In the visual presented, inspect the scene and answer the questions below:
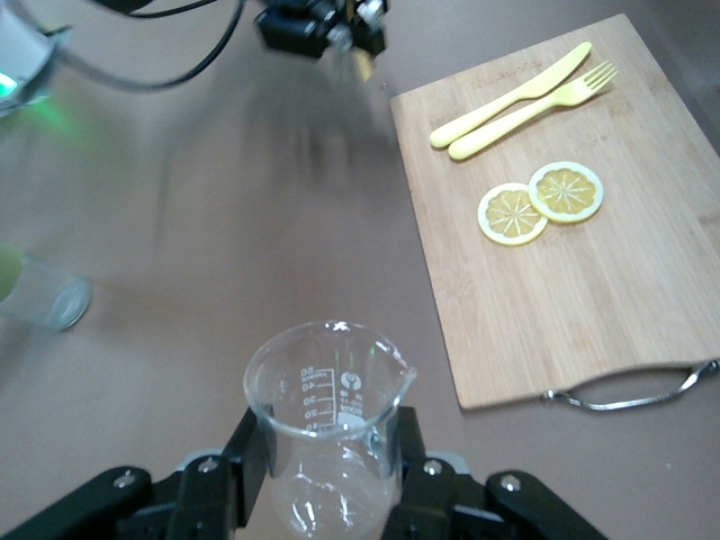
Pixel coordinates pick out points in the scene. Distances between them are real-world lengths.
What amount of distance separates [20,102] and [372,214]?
0.760 metres

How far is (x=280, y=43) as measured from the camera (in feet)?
1.274

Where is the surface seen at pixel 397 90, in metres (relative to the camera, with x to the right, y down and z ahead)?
(0.039, -0.206, 0.492)

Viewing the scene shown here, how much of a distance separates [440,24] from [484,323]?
374 mm

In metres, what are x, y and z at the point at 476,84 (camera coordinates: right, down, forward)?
(0.114, -0.188, 0.435)

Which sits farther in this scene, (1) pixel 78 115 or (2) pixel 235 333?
(1) pixel 78 115

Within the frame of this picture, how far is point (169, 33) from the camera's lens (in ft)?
2.327

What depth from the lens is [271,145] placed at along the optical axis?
1.724 ft

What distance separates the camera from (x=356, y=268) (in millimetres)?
421

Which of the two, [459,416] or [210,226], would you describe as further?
[210,226]

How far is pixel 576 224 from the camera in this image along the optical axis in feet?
1.147

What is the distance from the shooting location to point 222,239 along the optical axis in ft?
1.619

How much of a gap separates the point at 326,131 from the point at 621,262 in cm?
33.5

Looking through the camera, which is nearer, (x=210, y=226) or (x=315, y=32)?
(x=315, y=32)

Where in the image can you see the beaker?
(326, 405)

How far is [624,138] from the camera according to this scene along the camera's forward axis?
364mm

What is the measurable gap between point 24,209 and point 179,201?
30.1 centimetres

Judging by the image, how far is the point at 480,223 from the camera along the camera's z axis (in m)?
0.374
